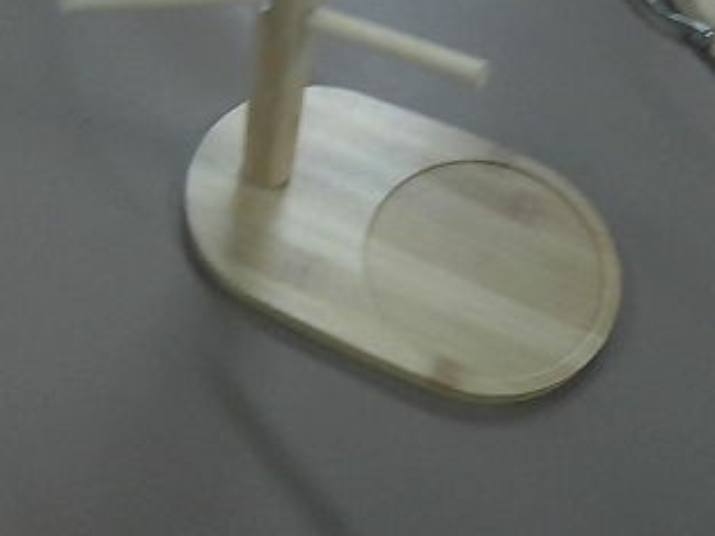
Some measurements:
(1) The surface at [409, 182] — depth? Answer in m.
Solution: 0.532 m.
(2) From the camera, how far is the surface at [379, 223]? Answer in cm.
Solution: 51.8 cm.
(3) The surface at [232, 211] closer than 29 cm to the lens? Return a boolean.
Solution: False
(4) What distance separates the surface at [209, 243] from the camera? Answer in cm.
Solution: 50.2 cm.
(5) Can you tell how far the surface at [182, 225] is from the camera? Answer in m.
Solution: 0.516 m.
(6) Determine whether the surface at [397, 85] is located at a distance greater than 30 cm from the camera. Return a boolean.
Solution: True
